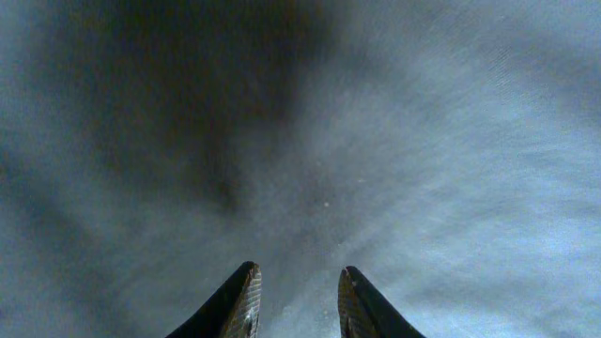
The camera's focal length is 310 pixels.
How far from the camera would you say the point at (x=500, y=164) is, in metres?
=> 0.111 metres.
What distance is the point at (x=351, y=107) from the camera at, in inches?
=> 3.7 inches.
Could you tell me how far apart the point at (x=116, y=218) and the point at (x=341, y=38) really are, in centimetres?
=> 9.2 centimetres.
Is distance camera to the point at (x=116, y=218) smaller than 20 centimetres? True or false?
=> True.
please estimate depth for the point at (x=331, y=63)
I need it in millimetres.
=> 88 millimetres.
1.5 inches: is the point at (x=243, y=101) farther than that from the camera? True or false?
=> True.
